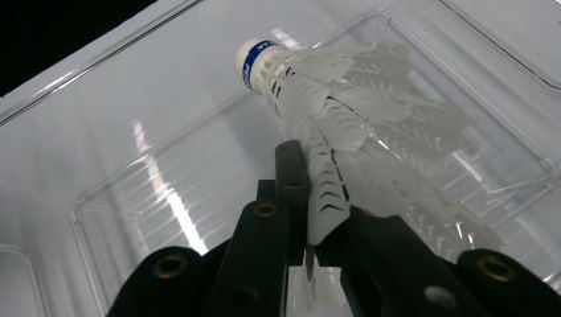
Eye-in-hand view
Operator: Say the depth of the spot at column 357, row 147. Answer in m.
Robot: 0.093 m
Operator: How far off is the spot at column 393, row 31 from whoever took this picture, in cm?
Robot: 19.5 cm
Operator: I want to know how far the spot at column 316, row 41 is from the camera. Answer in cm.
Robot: 20.4 cm
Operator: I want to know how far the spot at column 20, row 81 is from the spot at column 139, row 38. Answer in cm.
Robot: 11.1 cm
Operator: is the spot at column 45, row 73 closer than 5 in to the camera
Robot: No
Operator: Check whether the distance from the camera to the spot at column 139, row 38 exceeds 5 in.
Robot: Yes
